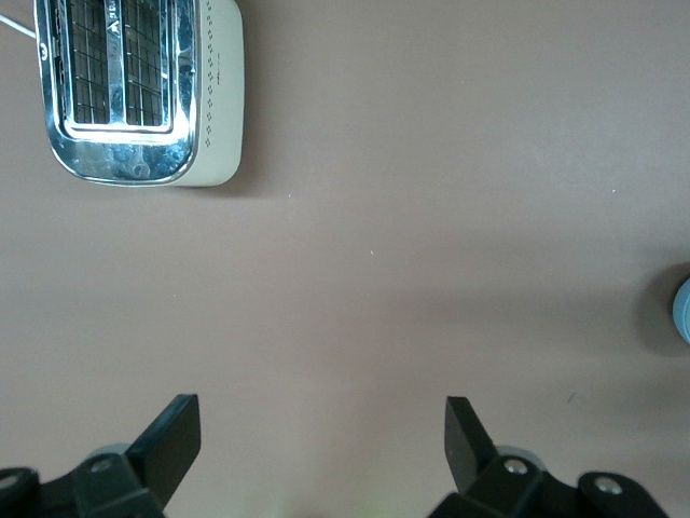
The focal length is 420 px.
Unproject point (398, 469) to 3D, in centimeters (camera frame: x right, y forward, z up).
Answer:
(7.9, 65.7, -32.6)

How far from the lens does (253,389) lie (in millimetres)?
641

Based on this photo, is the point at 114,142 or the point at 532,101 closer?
the point at 114,142

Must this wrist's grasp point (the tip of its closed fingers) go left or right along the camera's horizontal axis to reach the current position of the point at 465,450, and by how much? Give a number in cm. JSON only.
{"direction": "right", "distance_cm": 4.5}

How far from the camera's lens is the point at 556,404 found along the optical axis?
62.9cm

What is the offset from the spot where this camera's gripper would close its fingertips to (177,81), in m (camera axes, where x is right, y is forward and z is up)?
(-0.157, 0.242, 0.240)

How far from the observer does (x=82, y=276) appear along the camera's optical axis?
2.032 feet

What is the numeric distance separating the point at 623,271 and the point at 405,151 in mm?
355

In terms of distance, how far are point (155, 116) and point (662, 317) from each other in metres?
0.715

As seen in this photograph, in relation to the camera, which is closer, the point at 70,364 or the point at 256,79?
the point at 256,79

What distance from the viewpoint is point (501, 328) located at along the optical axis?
0.611 metres

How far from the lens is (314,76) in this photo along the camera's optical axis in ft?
1.830

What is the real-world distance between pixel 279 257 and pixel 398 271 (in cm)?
17.2

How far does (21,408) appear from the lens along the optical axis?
2.166ft

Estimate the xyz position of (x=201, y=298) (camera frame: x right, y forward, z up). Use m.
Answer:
(-0.218, 0.619, -0.051)

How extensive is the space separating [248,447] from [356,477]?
178 mm

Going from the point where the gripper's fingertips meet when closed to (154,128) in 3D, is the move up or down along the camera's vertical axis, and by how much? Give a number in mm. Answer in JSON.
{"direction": "up", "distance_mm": 196}

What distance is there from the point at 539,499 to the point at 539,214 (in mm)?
547

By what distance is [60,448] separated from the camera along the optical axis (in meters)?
0.670

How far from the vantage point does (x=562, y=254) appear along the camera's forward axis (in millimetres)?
589

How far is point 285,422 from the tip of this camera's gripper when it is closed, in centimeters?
52.7

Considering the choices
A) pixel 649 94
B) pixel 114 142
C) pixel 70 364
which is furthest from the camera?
pixel 70 364

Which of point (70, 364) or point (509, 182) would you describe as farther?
point (70, 364)

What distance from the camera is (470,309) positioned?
60.8 cm

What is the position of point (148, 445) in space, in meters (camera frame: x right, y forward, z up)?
(-0.056, 0.115, -0.051)

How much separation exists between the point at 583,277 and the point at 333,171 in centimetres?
38.7

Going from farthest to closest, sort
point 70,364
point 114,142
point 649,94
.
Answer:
point 70,364, point 649,94, point 114,142
